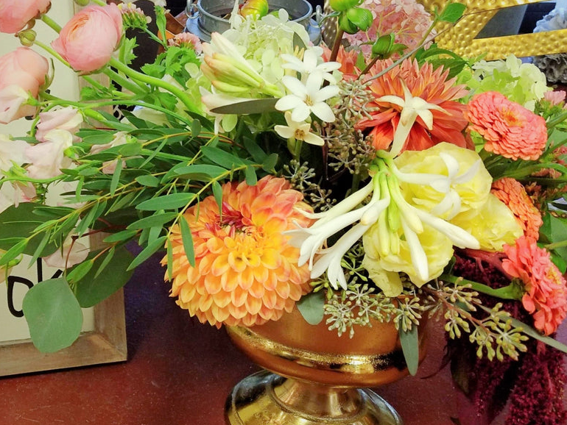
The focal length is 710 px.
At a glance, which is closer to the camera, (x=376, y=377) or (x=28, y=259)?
(x=376, y=377)

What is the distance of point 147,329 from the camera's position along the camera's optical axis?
687mm

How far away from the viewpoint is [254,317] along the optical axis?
1.37 feet

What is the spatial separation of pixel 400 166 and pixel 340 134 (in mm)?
38

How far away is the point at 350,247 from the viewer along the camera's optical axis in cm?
38

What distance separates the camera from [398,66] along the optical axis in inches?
16.3

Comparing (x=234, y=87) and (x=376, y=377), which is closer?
(x=234, y=87)

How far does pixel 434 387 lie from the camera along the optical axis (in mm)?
632

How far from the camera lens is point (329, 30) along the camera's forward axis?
80 centimetres

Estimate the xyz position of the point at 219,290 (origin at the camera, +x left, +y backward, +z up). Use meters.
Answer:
(0.04, -0.41, -0.04)

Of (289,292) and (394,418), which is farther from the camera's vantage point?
(394,418)

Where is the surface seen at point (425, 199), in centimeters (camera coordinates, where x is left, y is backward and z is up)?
(-8, -37, 1)

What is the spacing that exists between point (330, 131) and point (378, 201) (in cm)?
6

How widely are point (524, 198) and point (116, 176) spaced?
24cm

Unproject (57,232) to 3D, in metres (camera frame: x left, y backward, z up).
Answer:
(0.13, -0.42, -0.01)

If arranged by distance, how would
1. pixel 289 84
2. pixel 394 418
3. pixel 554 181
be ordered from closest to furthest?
pixel 289 84 < pixel 554 181 < pixel 394 418

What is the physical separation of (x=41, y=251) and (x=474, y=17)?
0.50m

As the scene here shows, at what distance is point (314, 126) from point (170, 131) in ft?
0.28

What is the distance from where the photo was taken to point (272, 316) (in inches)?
16.4

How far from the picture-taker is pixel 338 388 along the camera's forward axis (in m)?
0.54

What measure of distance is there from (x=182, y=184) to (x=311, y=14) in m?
0.31

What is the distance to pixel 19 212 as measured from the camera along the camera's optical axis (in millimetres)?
442

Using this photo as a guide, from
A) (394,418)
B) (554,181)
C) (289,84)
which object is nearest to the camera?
(289,84)
